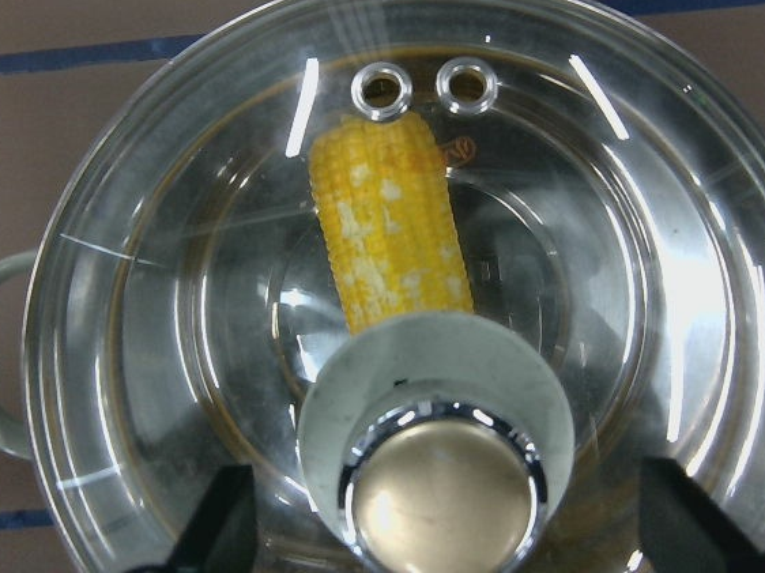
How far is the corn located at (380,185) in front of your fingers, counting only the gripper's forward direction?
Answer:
Roughly 6.7 cm
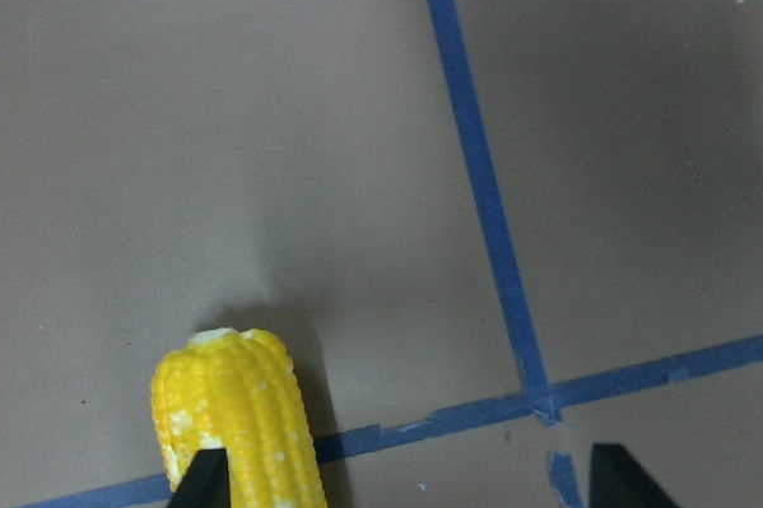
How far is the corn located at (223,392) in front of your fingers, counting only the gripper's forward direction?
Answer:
Roughly 2.3 cm
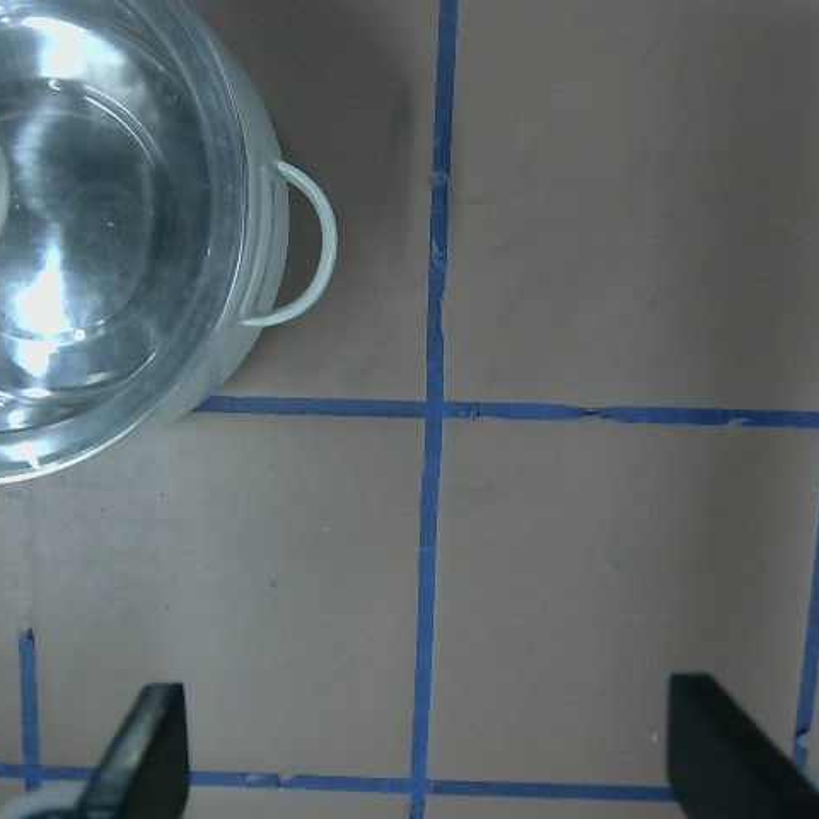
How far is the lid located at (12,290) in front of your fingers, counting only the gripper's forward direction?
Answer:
Roughly 22.1 cm
